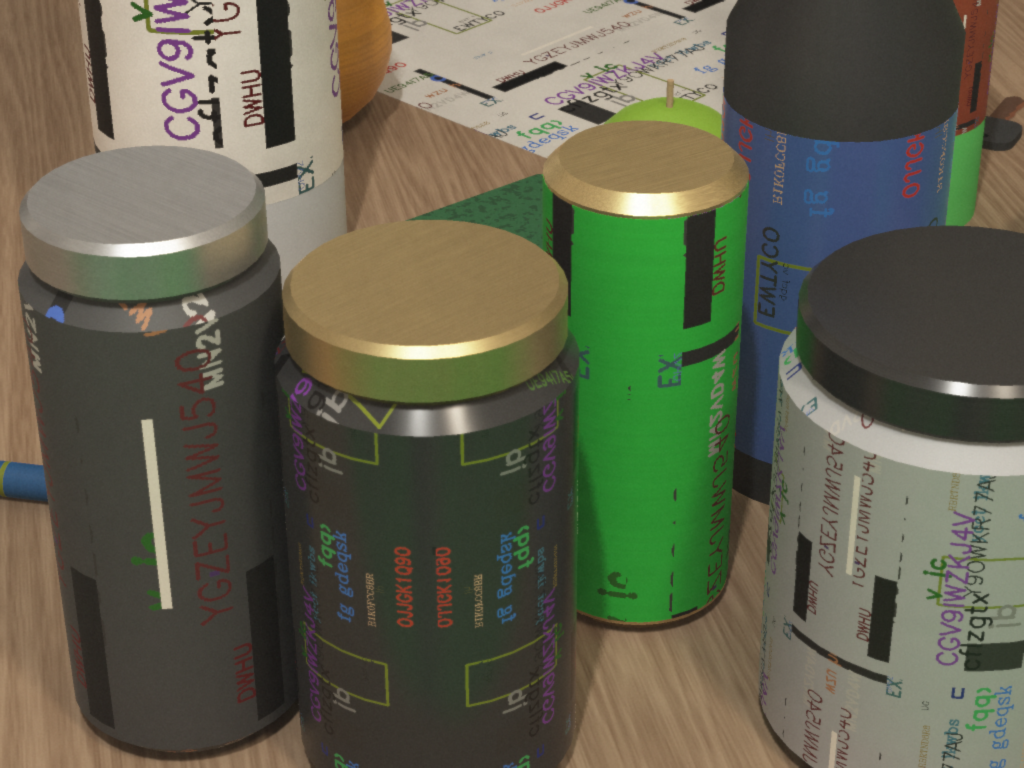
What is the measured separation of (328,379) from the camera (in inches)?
18.99

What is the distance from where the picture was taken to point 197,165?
1.710 feet

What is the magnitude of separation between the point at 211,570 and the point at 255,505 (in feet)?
0.063

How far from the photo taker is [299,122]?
74.3 centimetres

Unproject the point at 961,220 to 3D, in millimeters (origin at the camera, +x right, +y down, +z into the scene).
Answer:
(169, -61, 817)

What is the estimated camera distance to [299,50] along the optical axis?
0.730 m

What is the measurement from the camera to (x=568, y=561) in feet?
1.714

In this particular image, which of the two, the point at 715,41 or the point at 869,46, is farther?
the point at 715,41

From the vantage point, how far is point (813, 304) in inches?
20.11

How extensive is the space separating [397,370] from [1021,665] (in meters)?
0.166

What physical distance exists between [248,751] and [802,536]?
0.510ft

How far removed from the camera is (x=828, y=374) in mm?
500

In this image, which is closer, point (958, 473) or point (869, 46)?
point (958, 473)

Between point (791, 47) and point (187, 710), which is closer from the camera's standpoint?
point (187, 710)

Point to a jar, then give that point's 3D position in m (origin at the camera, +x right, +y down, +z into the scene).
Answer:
[431, 497], at (-0.018, 0.025, 0.486)

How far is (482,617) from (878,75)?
189mm

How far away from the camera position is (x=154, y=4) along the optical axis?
70.7 centimetres

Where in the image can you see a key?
(1002, 126)

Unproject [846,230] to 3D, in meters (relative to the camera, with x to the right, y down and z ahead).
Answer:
(0.093, -0.043, 0.607)
